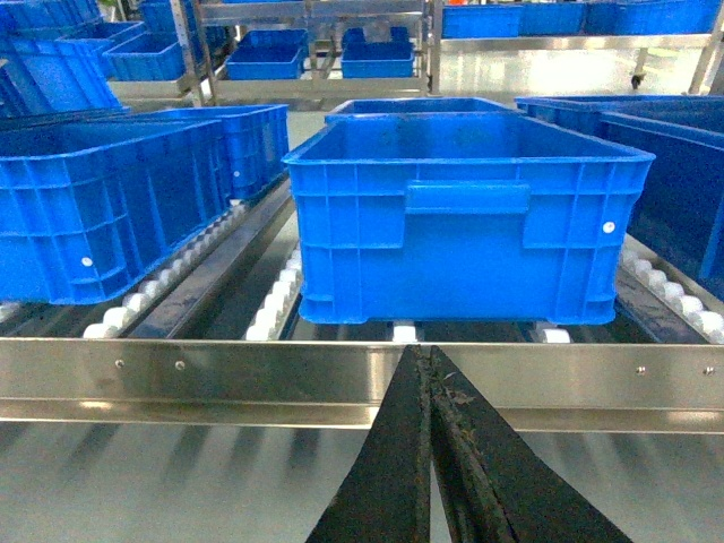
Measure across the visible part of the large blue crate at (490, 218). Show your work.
Physical span ≈ 29.5 cm
Edge pixels: (299, 218), (628, 218)
Span in the image = 628 − 299 = 329 px
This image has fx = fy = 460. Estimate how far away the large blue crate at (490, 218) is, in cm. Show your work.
Distance from the camera = focal length × physical span / span in the image = 460 × 29.5 / 329 = 41.2 cm
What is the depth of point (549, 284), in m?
0.431
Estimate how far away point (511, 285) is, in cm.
43.2
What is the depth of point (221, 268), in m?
0.563
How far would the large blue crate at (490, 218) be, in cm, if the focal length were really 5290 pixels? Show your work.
Distance from the camera = focal length × physical span / span in the image = 5290 × 29.5 / 329 = 474.3 cm
